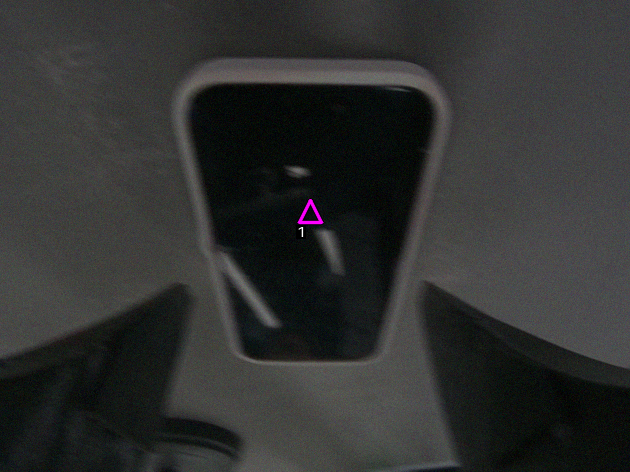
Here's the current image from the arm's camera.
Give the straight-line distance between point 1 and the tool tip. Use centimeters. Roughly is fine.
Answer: Approximately 4 cm
